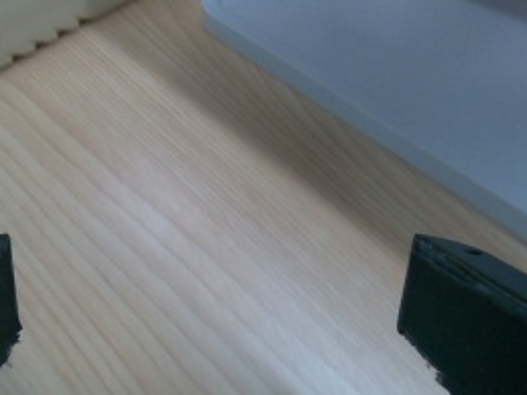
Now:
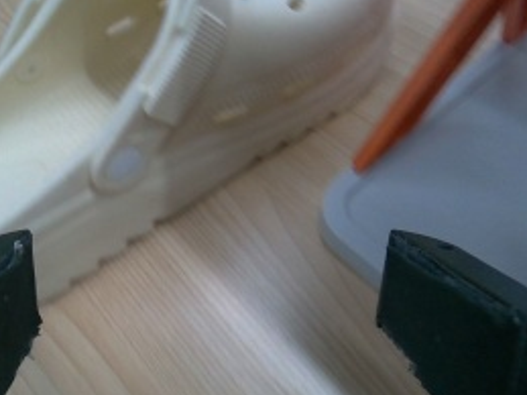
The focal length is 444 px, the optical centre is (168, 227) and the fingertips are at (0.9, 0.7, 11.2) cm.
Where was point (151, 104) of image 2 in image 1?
out of view
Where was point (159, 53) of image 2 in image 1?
out of view
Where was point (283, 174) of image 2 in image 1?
out of view
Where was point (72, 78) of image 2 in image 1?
out of view
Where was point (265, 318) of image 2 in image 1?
[167, 82]
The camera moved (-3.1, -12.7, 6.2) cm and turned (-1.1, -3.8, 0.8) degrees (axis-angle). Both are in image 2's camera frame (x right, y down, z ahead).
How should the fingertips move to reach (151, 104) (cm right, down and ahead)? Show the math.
Same point in image 1: out of view, so can't triangulate
Depth ~ 14.3 cm
Right of the camera = (x - centre x) * depth / focal length = (151 - 168) * 14.3 / 444 = -0.5 cm
Down from the camera = (y - centre y) * depth / focal length = (104 - 227) * 14.3 / 444 = -4.0 cm
Offset = (right, down, depth) - fingertips = (-0.5, -4.0, 14.3) - (0.9, 0.7, 11.2) = (-1.4, -4.7, 3.1) cm
Between the fingers? no
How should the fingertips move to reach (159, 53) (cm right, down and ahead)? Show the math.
Same point in image 1: out of view, so can't triangulate
Depth ~ 14.1 cm
Right of the camera = (x - centre x) * depth / focal length = (159 - 168) * 14.1 / 444 = -0.3 cm
Down from the camera = (y - centre y) * depth / focal length = (53 - 227) * 14.1 / 444 = -5.5 cm
Offset = (right, down, depth) - fingertips = (-0.3, -5.5, 14.1) - (0.9, 0.7, 11.2) = (-1.2, -6.2, 2.9) cm
Between the fingers? no
